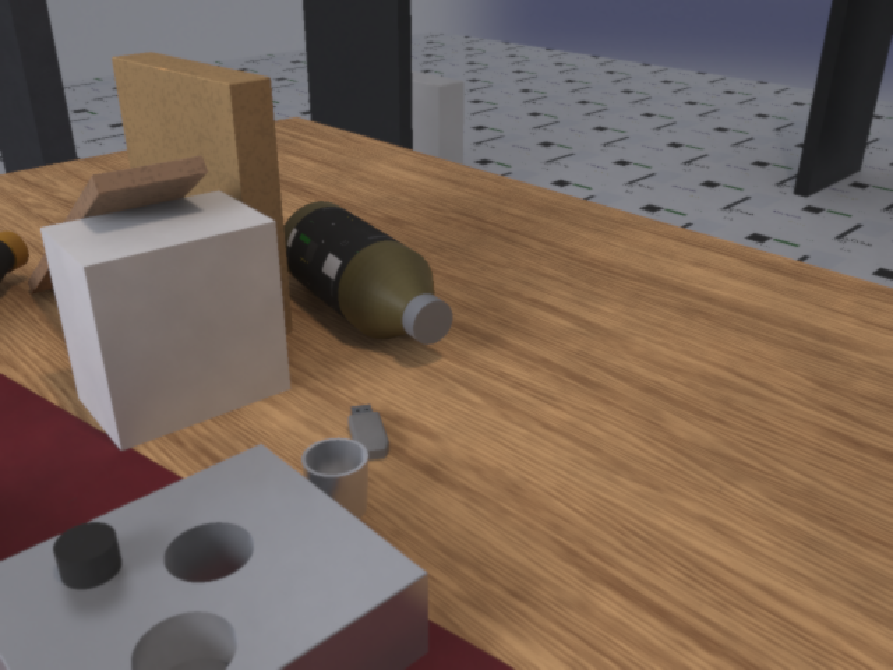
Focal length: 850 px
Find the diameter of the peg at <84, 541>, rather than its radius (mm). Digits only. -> 22
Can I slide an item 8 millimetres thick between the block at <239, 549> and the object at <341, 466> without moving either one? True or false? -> True.
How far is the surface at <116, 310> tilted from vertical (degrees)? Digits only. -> 0
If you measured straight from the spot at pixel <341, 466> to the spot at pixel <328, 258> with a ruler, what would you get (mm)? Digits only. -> 194
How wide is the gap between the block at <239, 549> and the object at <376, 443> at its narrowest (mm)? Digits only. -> 61
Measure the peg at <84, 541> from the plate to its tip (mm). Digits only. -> 14
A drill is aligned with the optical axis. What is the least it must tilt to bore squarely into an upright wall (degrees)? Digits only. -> 27
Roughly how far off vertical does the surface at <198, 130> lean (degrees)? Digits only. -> 0
